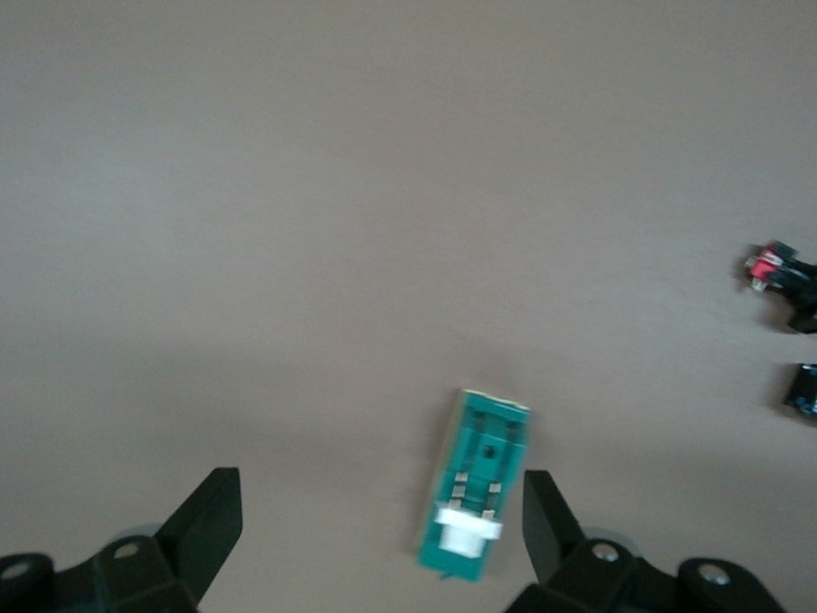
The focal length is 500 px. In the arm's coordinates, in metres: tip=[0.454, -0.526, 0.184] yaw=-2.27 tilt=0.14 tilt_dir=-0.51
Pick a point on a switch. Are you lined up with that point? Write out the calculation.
Switch: at (474, 499)
Going straight down, the gripper lands at: (406, 410)
Error right in the picture ≈ 0.044 m
Error up in the picture ≈ -0.051 m
Picture right, in the arm's axes = (cos(yaw), sin(yaw)) = (cos(-2.27), sin(-2.27)) = (-0.644, -0.765)
Picture up, in the arm's axes = (-sin(yaw), cos(yaw)) = (0.765, -0.644)
Move = error right × picture right + error up × picture up = 0.044 × (-0.644, -0.765) + (-0.051) × (0.765, -0.644) = (-0.067, -0.001) m
New position = tip + move = (0.454, -0.526) + (-0.067, -0.001) = (0.387, -0.527) m
Distance to move = √((-0.067)² + (-0.001)²) = 0.067 m
Lined up (within 0.02 m)? 0.067 ≥ 0.02, so no
